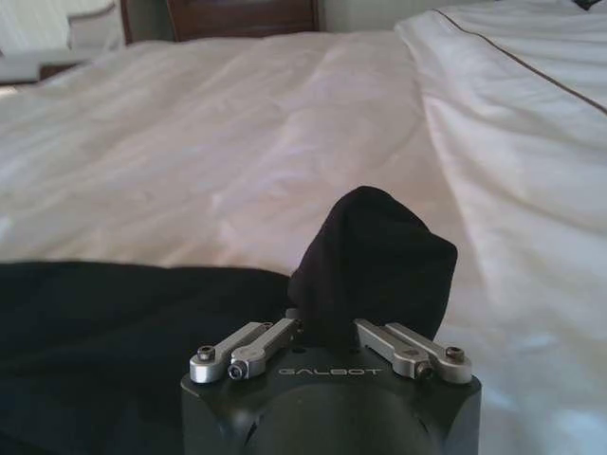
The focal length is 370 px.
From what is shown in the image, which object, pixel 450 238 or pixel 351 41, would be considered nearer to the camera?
pixel 450 238

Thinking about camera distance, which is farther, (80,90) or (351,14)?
(351,14)

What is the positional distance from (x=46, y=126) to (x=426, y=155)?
0.76 metres

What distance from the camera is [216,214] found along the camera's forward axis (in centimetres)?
45.1

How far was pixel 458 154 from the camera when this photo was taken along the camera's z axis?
18.63 inches

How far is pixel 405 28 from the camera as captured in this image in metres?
1.22

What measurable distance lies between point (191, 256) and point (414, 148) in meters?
0.35

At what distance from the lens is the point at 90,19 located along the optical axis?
3.28 m

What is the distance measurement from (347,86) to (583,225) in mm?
566

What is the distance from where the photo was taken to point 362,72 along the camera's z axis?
0.81 meters

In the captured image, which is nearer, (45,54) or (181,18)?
(181,18)

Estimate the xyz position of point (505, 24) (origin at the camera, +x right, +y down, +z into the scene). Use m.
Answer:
(0.434, -0.436, 0.773)

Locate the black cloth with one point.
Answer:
(374, 261)

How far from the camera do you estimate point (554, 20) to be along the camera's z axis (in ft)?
2.37

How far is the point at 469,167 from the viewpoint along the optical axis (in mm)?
429

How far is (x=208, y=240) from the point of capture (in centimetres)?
41.1

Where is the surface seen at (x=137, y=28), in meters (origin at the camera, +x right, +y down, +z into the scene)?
(-1.210, -1.510, 2.741)
